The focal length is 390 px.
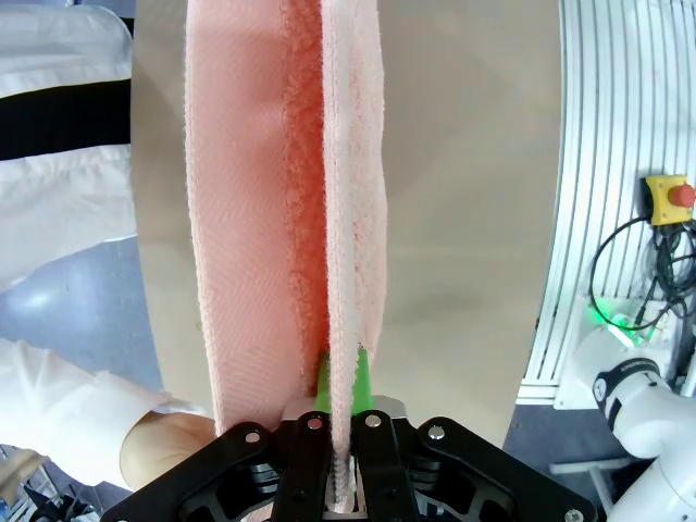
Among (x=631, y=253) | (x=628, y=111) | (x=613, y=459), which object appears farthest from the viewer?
(x=613, y=459)

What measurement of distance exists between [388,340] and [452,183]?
9.06 inches

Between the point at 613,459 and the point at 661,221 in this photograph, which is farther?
the point at 613,459

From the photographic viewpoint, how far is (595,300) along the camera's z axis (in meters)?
0.603

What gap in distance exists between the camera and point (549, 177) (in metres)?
0.437

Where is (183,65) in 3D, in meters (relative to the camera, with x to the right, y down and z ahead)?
(-0.234, -0.289, 0.477)

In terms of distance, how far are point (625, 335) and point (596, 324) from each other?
0.064m

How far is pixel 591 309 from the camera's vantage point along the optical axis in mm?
610

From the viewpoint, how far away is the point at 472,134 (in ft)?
1.440

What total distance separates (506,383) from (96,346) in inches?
80.75

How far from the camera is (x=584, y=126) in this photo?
1.726ft

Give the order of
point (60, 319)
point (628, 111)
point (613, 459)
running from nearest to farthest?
point (628, 111) → point (613, 459) → point (60, 319)

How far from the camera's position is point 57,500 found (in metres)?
2.179

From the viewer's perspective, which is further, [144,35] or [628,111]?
[628,111]

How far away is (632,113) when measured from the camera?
499 millimetres

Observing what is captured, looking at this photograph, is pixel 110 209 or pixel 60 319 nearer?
pixel 110 209

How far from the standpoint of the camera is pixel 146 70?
0.469 metres

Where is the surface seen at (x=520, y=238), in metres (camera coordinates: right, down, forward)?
(0.221, -0.037, 0.467)

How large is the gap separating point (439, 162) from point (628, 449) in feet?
1.631

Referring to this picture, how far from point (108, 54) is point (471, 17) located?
1.624 ft

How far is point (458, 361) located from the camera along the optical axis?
1.749ft

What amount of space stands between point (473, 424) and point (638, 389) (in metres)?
0.267

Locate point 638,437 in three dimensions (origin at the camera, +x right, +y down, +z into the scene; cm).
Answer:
(40.8, 23.7, 40.3)
